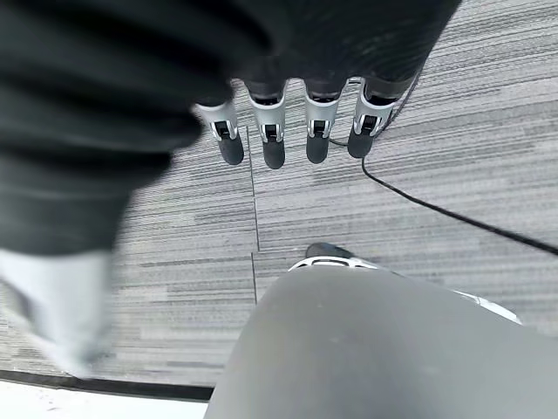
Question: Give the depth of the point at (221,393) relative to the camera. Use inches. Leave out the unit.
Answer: 5.4

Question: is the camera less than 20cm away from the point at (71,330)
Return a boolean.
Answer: true

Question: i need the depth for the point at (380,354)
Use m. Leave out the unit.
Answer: 0.127

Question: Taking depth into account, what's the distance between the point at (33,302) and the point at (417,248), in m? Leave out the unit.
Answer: 0.601

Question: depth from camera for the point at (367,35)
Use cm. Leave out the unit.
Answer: 6.1

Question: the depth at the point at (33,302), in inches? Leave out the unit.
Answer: 3.4

